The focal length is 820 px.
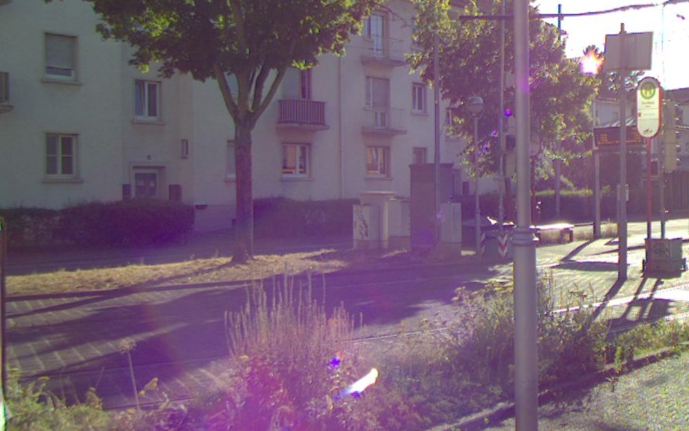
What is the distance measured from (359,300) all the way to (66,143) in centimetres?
1694

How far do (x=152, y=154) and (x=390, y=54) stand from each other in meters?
12.1

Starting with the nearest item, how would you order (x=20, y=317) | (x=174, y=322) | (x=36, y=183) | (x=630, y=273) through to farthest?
1. (x=174, y=322)
2. (x=20, y=317)
3. (x=630, y=273)
4. (x=36, y=183)

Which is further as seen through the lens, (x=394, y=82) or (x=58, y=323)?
(x=394, y=82)

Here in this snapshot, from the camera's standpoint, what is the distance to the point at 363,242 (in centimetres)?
2009

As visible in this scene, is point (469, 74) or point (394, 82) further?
point (394, 82)

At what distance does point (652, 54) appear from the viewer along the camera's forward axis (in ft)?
46.1

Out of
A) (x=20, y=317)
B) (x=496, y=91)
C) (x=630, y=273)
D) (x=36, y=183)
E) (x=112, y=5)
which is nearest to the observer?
(x=20, y=317)

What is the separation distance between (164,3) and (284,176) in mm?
16818

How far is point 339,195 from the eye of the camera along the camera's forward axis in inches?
1332

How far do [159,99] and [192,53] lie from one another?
12.8 meters

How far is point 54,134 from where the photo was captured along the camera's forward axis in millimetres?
25920

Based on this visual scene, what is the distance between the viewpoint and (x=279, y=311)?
36.1 feet

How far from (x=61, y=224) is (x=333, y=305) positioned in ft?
40.3

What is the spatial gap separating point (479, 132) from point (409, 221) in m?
3.79

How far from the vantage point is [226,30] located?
16231 mm

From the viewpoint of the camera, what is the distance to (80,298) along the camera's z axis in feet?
41.6

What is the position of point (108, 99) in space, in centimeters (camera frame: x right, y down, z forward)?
(-733, -353, 2682)

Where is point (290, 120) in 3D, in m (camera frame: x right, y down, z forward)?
(-1.93, -3.44, 31.04)

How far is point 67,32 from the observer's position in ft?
84.8

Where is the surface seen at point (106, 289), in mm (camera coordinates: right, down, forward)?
(-3620, 1084, 13331)

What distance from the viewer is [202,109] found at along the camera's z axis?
29.2 m

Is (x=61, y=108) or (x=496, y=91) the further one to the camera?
(x=61, y=108)
